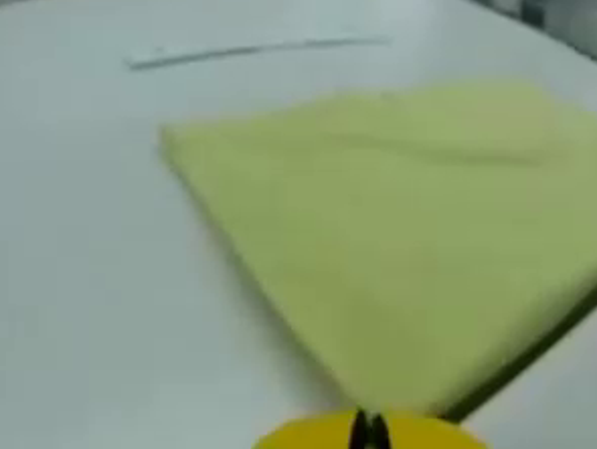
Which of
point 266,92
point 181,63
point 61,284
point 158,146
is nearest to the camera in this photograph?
point 61,284

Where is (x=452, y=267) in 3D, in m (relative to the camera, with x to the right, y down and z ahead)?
(0.065, 0.018, 0.173)

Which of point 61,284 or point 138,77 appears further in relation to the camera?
point 138,77

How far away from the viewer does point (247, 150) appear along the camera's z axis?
0.25 meters

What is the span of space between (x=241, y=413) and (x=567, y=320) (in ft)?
0.47

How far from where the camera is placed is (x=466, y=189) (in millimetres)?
223

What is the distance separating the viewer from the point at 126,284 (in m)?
0.17

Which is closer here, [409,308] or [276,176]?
[409,308]

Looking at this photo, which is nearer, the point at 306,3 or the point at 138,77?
the point at 138,77

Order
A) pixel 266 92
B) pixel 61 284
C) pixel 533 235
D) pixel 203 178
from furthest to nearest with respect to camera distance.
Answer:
pixel 266 92 > pixel 203 178 > pixel 533 235 > pixel 61 284

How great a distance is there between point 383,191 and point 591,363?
13.2 centimetres

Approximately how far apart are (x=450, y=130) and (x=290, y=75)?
0.475 ft

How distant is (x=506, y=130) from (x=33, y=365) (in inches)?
12.97

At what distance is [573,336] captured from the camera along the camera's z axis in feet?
0.51

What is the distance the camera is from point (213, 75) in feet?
1.12

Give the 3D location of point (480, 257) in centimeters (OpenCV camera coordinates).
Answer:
(8.0, 1.5, 17.8)

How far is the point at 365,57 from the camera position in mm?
404

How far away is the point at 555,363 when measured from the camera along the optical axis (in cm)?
14.7

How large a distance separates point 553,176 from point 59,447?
0.30 m

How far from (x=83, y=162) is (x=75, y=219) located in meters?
0.05

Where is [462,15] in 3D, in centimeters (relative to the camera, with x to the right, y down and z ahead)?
(28.4, -38.4, 67.5)

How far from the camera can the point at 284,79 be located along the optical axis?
0.34 m

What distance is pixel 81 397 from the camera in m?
0.13
